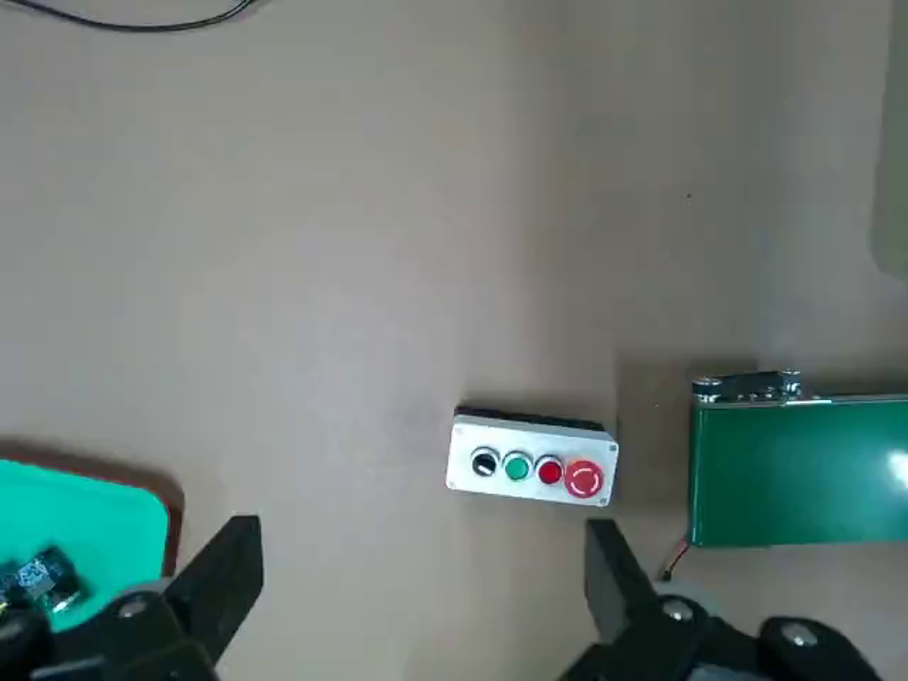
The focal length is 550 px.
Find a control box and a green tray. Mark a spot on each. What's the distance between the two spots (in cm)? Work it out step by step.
Control box: at (505, 454), depth ≈ 56.0 cm
Green tray: at (111, 528), depth ≈ 64.0 cm
Offset in the image plane ≈ 46.6 cm
Depth offset = 64.0 - 56.0 = 8.0 cm
Total distance = √(offset in the image plane² + depth offset²) = √(46.6² + 8.0²) = 47.3 cm
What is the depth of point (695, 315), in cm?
60.4
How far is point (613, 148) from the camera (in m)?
0.58
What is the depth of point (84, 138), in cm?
57.9
